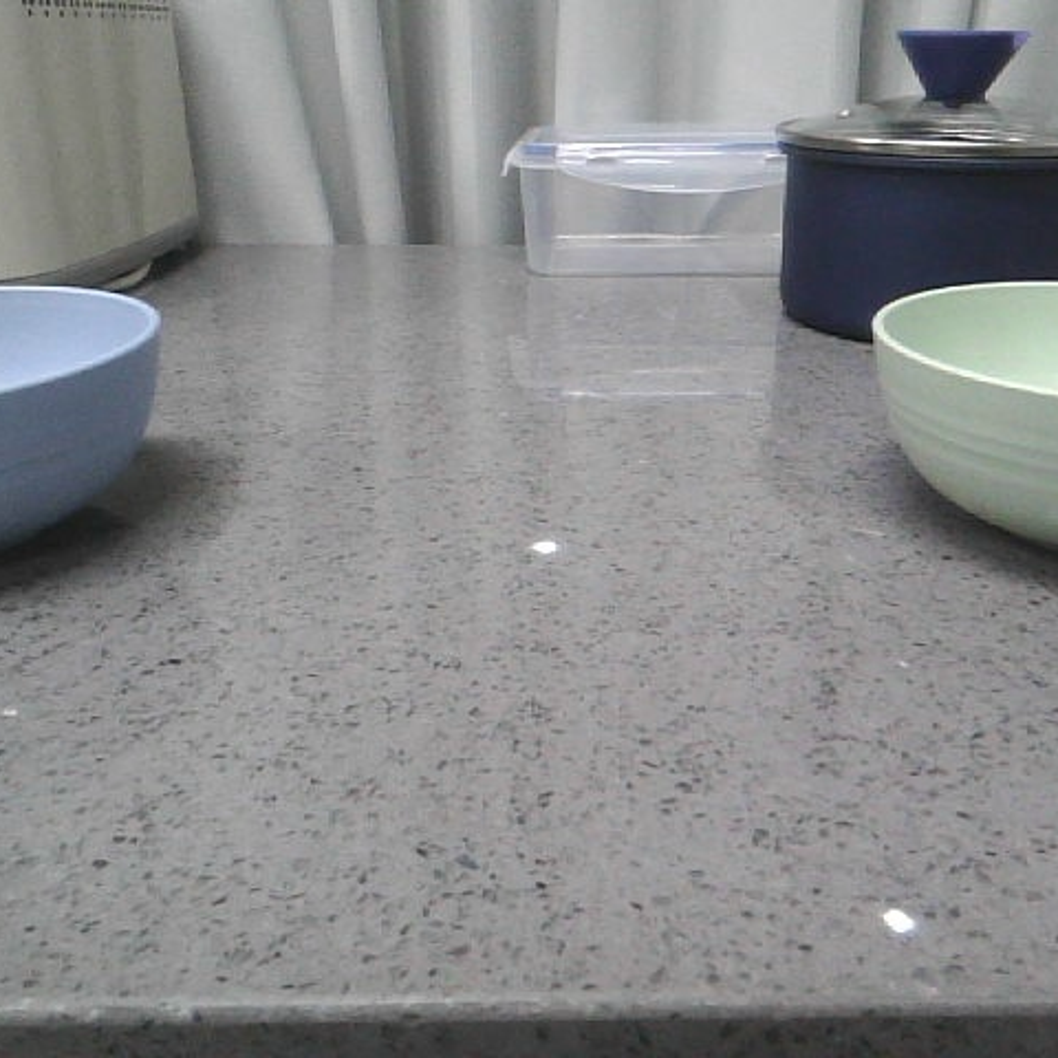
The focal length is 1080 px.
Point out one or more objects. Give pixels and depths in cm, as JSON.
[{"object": "white curtain", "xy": [322, 122], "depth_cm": 78.9}, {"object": "cream white toaster", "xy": [60, 133], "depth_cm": 52.2}, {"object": "blue saucepan with handle", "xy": [924, 190], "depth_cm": 47.3}, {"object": "clear plastic food container", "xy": [671, 201], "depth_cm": 81.6}]
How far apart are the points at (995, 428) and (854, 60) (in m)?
0.529
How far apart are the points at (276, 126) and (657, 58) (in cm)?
27.1
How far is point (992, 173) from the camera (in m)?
0.462
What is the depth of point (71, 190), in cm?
53.5
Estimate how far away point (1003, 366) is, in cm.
37.4
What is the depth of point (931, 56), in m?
0.503
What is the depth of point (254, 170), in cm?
72.7
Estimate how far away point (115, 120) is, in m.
0.571
